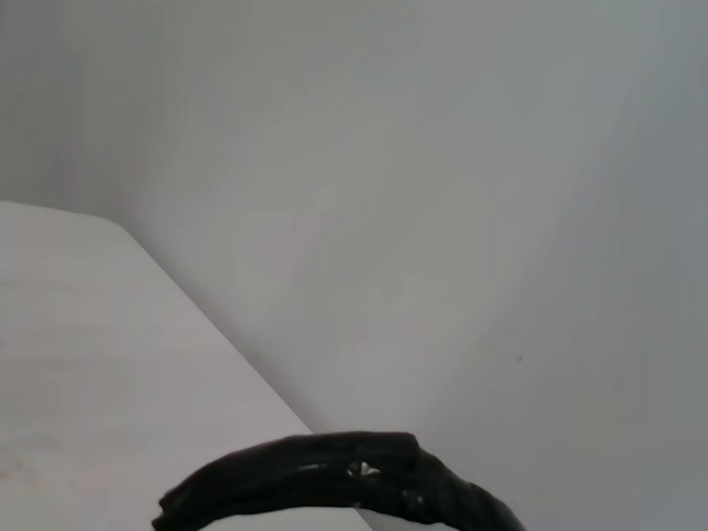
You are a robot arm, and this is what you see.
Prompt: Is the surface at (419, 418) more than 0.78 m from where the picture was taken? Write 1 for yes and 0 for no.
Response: 0

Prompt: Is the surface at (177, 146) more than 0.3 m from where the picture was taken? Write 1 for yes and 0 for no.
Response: 1

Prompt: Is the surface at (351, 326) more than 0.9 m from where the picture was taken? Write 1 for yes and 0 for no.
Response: 0

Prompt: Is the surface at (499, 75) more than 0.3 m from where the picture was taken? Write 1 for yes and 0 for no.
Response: 1

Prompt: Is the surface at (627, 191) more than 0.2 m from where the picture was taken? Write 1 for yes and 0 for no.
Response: 1

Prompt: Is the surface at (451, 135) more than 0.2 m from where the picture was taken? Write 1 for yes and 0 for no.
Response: 1

